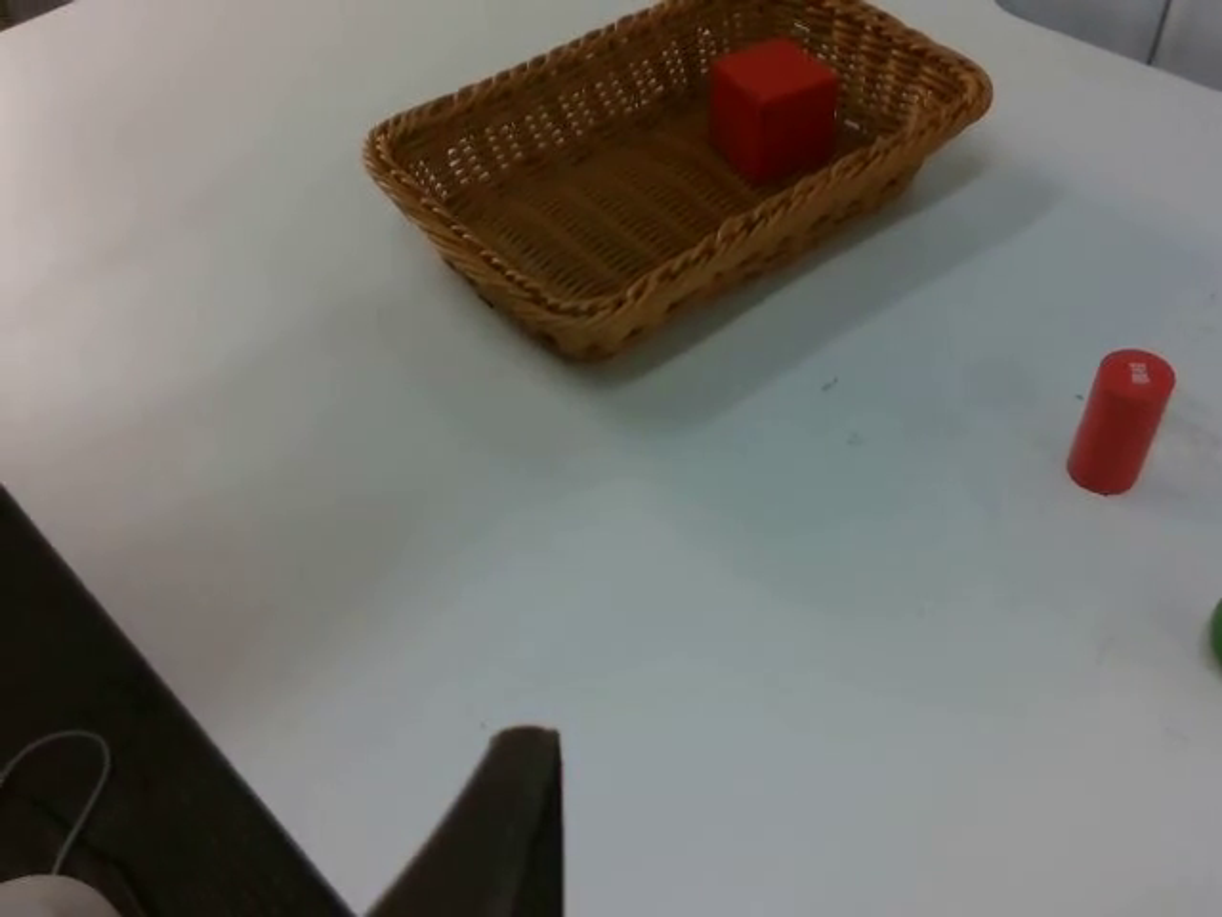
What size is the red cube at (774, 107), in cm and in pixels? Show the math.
True size: about 7.5 cm
Endpoints: (774, 41), (774, 180)
Apparent size = 180 - 41 = 139 px
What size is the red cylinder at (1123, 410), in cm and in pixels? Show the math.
True size: about 6.5 cm
Endpoints: (1094, 492), (1145, 352)
Apparent size = sqrt((1145 - 1094)^2 + (492 - 352)^2) = 149 px
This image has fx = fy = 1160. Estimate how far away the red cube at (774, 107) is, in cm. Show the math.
Distance = focal length * true size / apparent size = 1160 * 7.5 / 139 = 62.6 cm
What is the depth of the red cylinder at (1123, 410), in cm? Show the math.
Distance = focal length * true size / apparent size = 1160 * 6.5 / 149 = 50.6 cm
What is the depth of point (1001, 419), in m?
0.541
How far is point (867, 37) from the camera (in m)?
0.668
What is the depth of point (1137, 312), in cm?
58.5
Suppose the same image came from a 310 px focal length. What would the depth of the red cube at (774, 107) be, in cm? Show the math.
Distance = focal length * true size / apparent size = 310 * 7.5 / 139 = 16.7 cm
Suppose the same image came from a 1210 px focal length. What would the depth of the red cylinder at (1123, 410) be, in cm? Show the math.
Distance = focal length * true size / apparent size = 1210 * 6.5 / 149 = 52.8 cm
